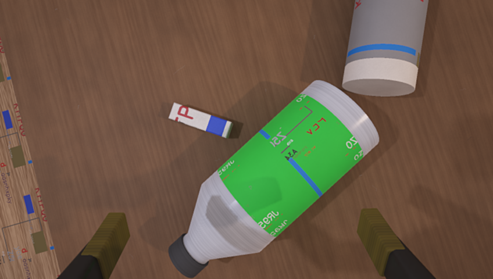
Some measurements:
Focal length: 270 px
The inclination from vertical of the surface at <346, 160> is 49 deg.
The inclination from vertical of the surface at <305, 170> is 79 deg.
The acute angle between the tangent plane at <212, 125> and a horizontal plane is 0 deg.
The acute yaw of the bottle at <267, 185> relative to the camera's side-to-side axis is 43 deg.
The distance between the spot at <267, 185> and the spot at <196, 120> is 3.5 inches.
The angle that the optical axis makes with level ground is 87 deg.
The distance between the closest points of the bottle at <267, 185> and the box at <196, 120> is 0.7 inches.
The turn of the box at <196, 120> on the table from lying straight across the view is 19 deg.
